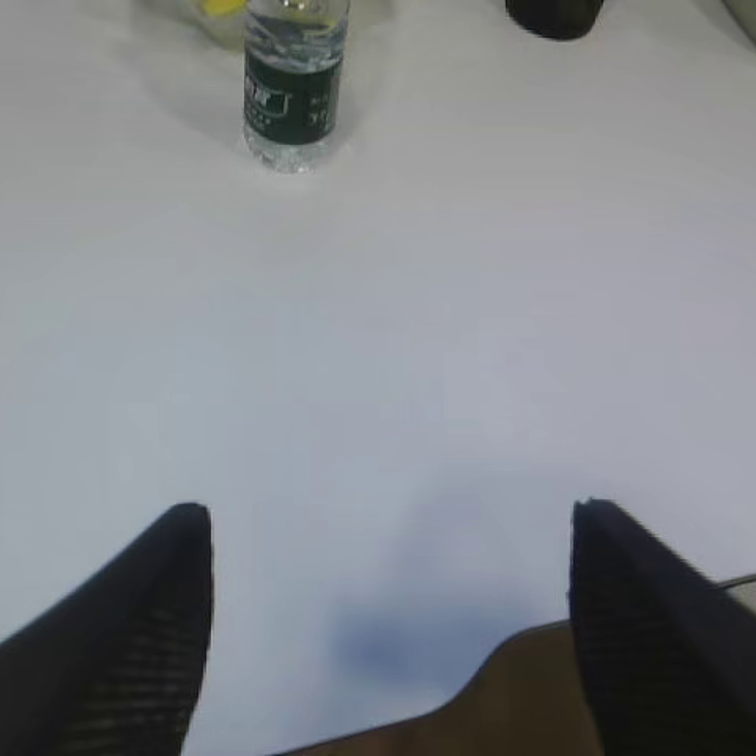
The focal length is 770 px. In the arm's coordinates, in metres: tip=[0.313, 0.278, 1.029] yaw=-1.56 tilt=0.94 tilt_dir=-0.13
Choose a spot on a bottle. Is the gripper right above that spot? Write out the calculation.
Bottle: at (295, 38)
Where the gripper would land: (270, 739)
Gap right in the picture: about -0.022 m, after correcting for the viewing angle (in raw pixels, the point is right of the landing spot)
Gap up in the picture: about 0.339 m
Picture right, in the arm's axes = (cos(yaw), sin(yaw)) = (cos(-1.56), sin(-1.56)) = (0.011, -1.000)
Picture up, in the arm's axes = (-sin(yaw), cos(yaw)) = (1.000, 0.011)
Move = gap right * picture right + gap up * picture up = -0.022 * (0.011, -1.000) + 0.339 * (1.000, 0.011) = (0.339, 0.026) m
Target = tip + move = (0.313, 0.278) + (0.339, 0.026) = (0.652, 0.304) m
Distance to move = sqrt(0.339^2 + 0.026^2) = 0.340 m
Lined up (within 0.02 m)? 0.340 >= 0.02, so no
